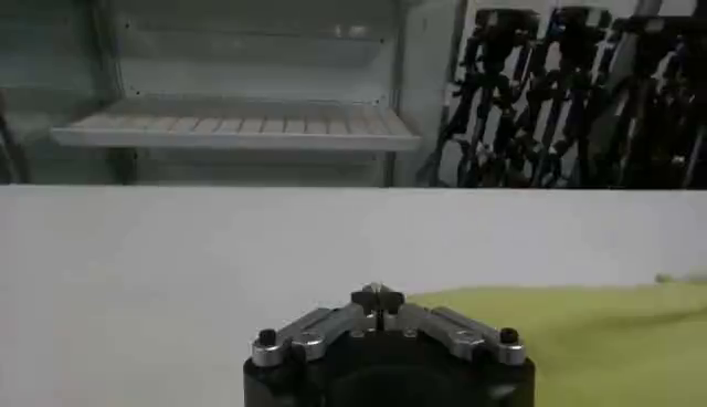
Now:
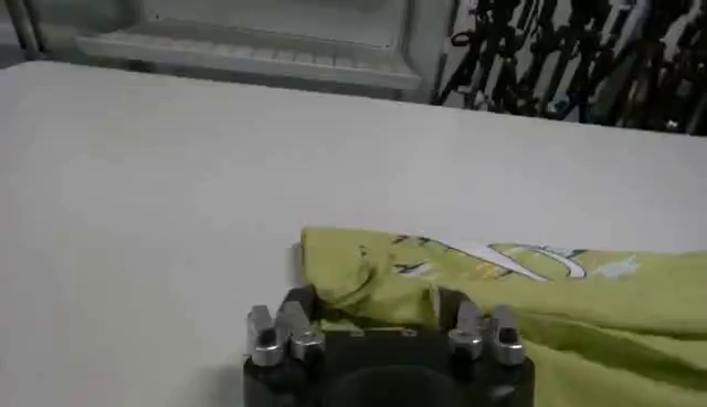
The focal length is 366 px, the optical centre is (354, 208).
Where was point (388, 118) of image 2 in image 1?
[407, 216]
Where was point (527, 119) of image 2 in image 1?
[555, 193]
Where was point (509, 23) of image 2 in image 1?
[501, 73]
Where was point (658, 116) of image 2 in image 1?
[663, 152]
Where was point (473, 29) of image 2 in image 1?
[463, 79]
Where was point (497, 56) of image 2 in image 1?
[495, 108]
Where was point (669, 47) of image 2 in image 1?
[660, 81]
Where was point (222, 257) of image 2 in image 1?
out of view
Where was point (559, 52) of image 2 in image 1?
[553, 97]
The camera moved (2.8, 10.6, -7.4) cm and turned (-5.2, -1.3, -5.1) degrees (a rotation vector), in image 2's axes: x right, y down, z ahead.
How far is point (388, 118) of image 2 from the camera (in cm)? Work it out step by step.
In image 1: (407, 216)
Lens distortion: small
Corrected for the turn = (407, 216) rotated by (5.2, 1.3, 5.1) degrees = (416, 188)
Disparity in y = 188 - 118 = 70 px
Pixels from centre = 188 - 208 = -20 px
Depth = (focal length * move down - pixels from centre * move ahead) / disparity = (366 * 10.6 - (-20) * (-7.4)) / 70 = (3879.6 - 148) / 70 = 3731.6 / 70 = 53.3 cm
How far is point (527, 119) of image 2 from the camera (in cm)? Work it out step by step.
In image 1: (555, 193)
Lens distortion: small
Corrected for the turn = (555, 193) rotated by (5.2, 1.3, 5.1) degrees = (569, 178)
Disparity in y = 178 - 119 = 59 px
Pixels from centre = 178 - 208 = -30 px
Depth = (focal length * move down - pixels from centre * move ahead) / disparity = (366 * 10.6 - (-30) * (-7.4)) / 59 = (3879.6 - 222) / 59 = 3657.6 / 59 = 62.0 cm
